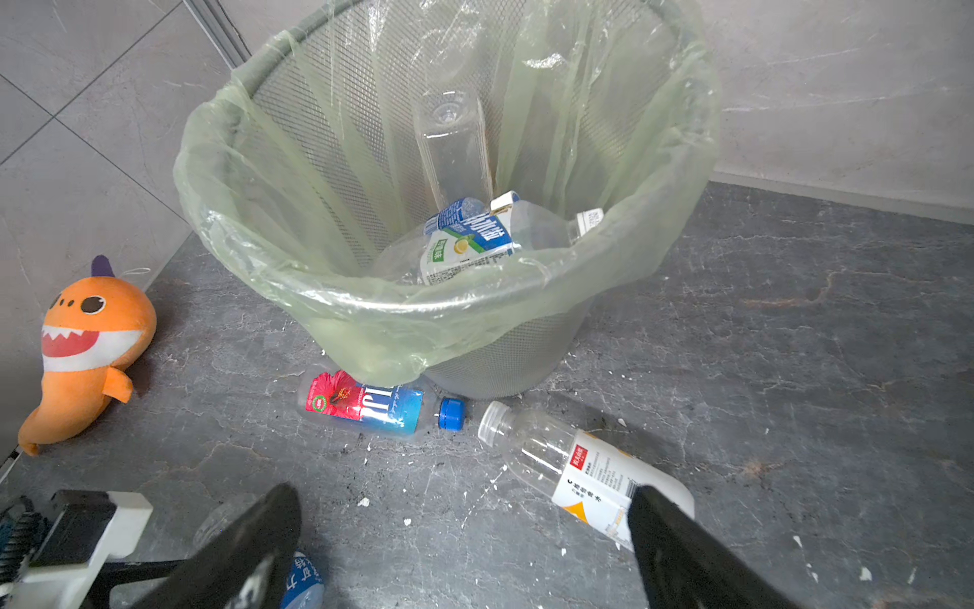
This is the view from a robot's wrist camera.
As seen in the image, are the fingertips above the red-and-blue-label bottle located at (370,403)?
no
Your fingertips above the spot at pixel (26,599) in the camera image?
yes
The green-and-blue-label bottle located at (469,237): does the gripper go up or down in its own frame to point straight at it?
up
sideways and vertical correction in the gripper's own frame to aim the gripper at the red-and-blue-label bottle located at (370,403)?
10.2 cm to the left, 14.7 cm down
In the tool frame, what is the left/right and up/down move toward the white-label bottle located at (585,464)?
9.8 cm to the right, 15.7 cm down
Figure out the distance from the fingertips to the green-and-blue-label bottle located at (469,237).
17.4 cm
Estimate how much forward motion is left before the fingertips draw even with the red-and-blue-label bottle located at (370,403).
20.1 cm
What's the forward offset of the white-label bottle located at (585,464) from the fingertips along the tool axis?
14.4 cm
